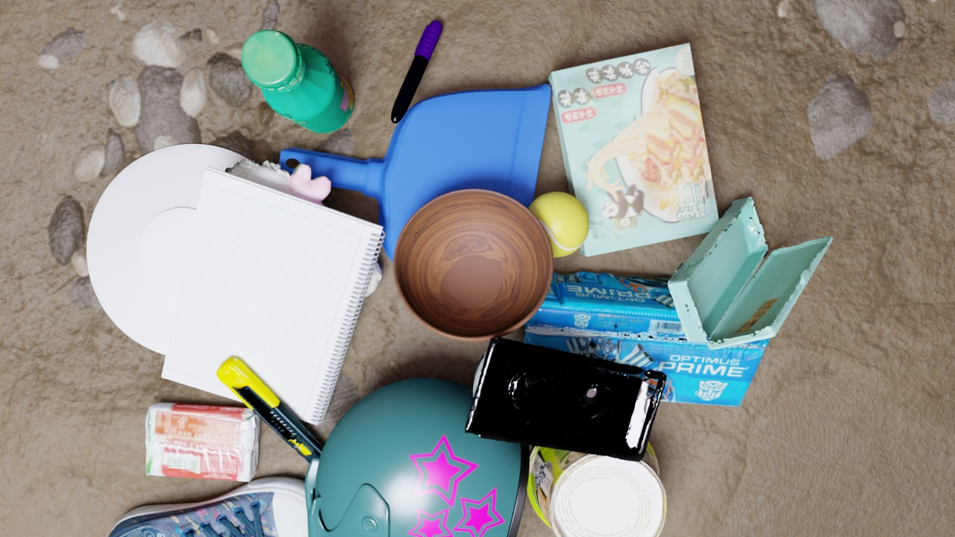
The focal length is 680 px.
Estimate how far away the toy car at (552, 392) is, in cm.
65.0
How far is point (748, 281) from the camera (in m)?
0.61
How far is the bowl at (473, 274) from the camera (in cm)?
65.7
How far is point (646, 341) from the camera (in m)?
0.67
